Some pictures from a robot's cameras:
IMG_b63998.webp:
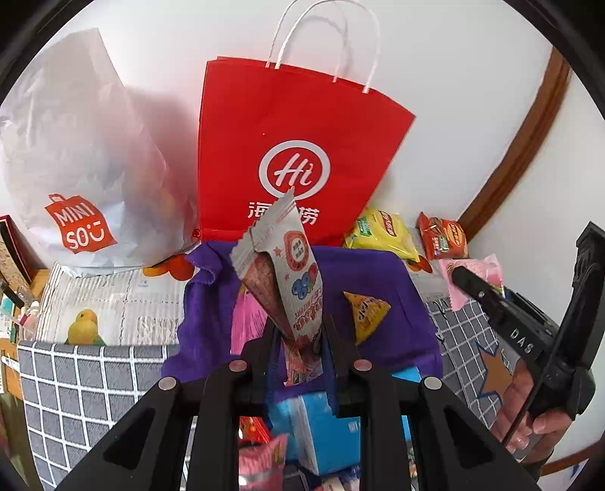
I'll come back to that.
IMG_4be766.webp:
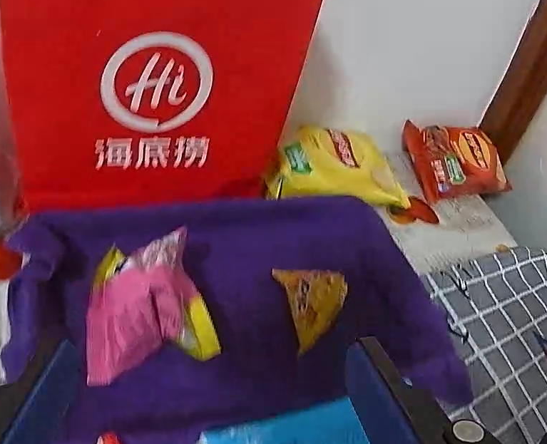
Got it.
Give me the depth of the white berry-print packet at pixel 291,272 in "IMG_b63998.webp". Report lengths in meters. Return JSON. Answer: {"value_m": 0.083}
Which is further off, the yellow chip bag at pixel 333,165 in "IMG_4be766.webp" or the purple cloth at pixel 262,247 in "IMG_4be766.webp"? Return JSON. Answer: {"value": "yellow chip bag"}
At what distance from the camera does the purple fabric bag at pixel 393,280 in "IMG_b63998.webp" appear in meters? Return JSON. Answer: {"value_m": 0.385}
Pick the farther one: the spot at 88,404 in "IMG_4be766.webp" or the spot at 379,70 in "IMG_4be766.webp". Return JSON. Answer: {"value": "spot at 379,70 in \"IMG_4be766.webp\""}
